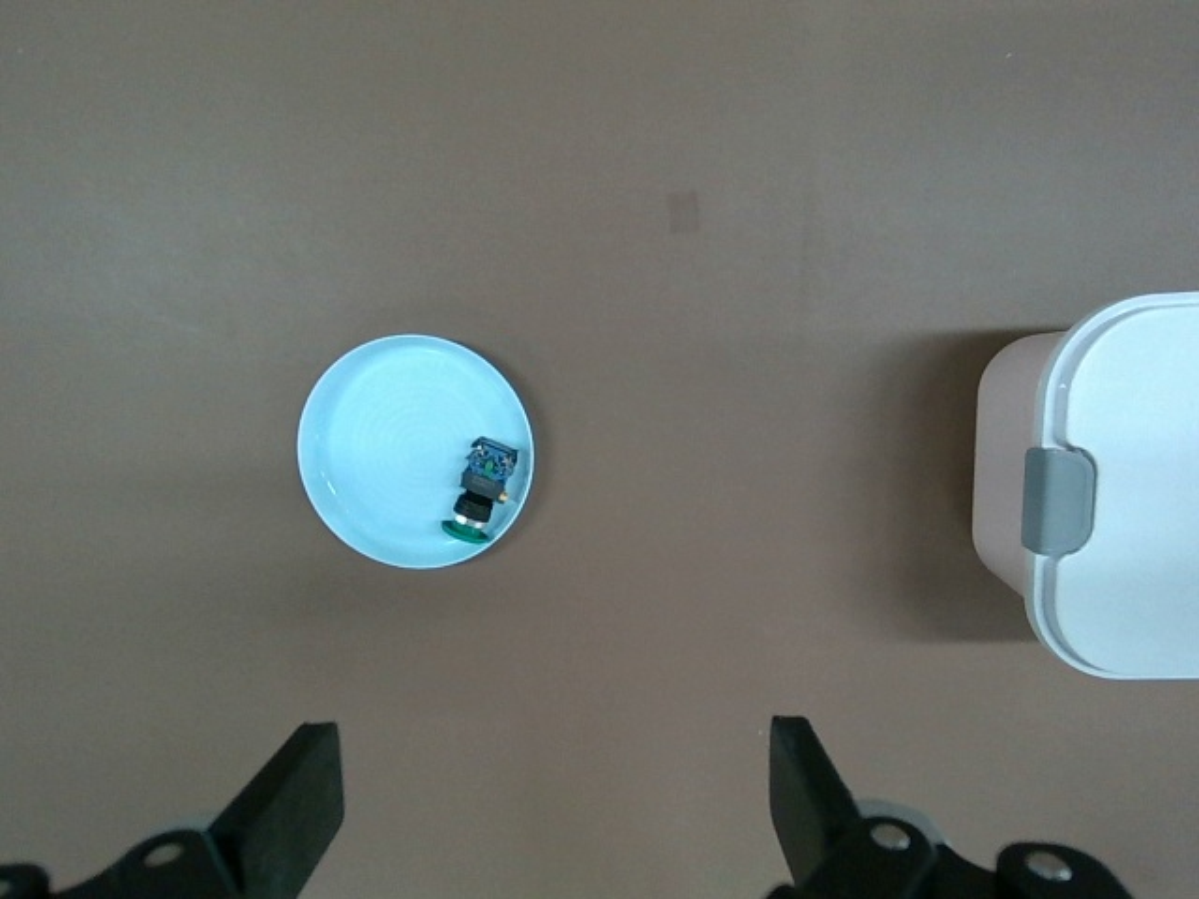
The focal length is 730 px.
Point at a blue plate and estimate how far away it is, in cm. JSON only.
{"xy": [375, 469], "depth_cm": 58.3}
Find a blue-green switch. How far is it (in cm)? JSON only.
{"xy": [486, 484], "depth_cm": 55.5}
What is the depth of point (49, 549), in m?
0.598
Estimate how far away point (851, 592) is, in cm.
59.9
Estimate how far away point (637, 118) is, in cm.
53.8
